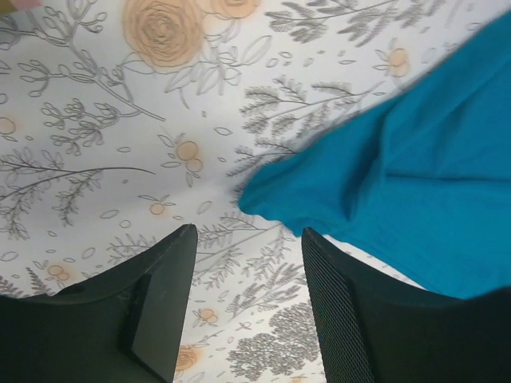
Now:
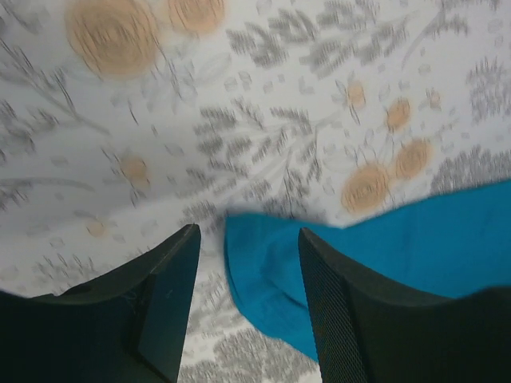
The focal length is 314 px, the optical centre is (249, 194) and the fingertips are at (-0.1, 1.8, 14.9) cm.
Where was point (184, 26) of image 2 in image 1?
[226, 12]
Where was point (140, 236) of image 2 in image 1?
[196, 214]
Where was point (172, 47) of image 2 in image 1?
[216, 34]
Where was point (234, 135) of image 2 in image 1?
[278, 113]
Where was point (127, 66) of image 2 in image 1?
[177, 56]
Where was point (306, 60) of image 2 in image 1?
[346, 31]
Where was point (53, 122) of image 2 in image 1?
[116, 114]
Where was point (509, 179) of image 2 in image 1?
out of view
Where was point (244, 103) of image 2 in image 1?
[286, 81]
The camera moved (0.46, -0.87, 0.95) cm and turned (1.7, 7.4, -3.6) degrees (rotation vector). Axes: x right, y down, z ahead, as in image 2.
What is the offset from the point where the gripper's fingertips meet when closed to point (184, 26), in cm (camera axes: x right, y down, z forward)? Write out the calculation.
Match in image 1: (226, 12)
Lens distortion: small
Corrected for the turn = (226, 12) rotated by (-1.7, -7.4, 3.6) degrees = (197, 19)
Shift in x = 197 − 184 = 13 px
Pixels from centre = 197 − 249 = -52 px
Depth = (focal length × move right − pixels from centre × move ahead) / shift = (314 × 0.46 − (-52) × 0.95) / 13 = (144.44 − (-49.4)) / 13 = 193.84 / 13 = 14.9 cm
Right of the camera = (x − centre x) × depth / focal length = (184 − 249) × 14.9 / 314 = -3.1 cm
Down from the camera = (y − centre y) × depth / focal length = (26 − 194) × 14.9 / 314 = -8.0 cm
Offset = (right, down, depth) − fingertips = (-3.1, -8.0, 14.9) − (-0.1, 1.8, 14.9) = (-3.0, -9.8, 0.0) cm
Is that point where the fingertips would close? no
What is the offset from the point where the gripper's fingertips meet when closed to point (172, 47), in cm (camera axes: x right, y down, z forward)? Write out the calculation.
Match in image 1: (216, 34)
Lens distortion: small, but the parallax is too slight for a reliable depth
Depth ≈ 15.2 cm
Right of the camera = (x − centre x) × depth / focal length = (172 − 249) × 15.2 / 314 = -3.7 cm
Down from the camera = (y − centre y) × depth / focal length = (47 − 194) × 15.2 / 314 = -7.1 cm
Offset = (right, down, depth) − fingertips = (-3.7, -7.1, 15.2) − (-0.1, 1.8, 14.9) = (-3.6, -8.9, 0.3) cm
Is that point where the fingertips would close? no
